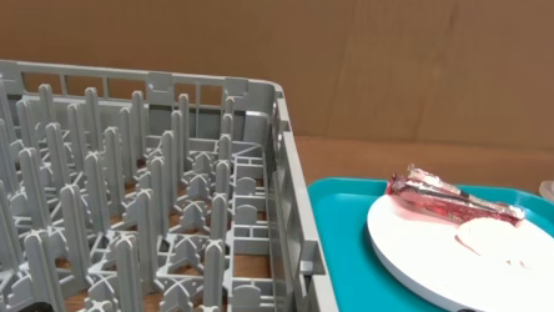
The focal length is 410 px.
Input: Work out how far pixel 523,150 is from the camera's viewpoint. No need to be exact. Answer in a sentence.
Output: The z-distance from the camera to pixel 523,150 is 68 cm.
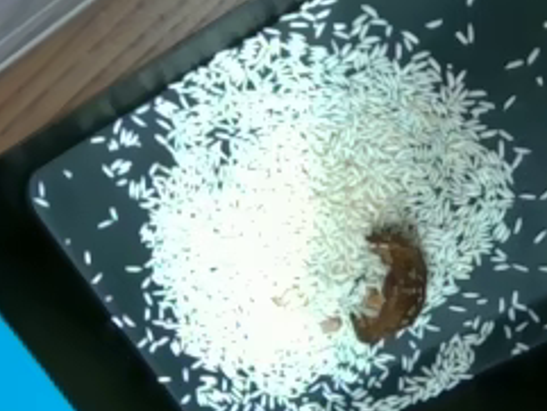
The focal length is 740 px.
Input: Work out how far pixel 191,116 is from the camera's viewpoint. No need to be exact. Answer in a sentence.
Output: The z-distance from the camera to pixel 191,116 is 29 cm.
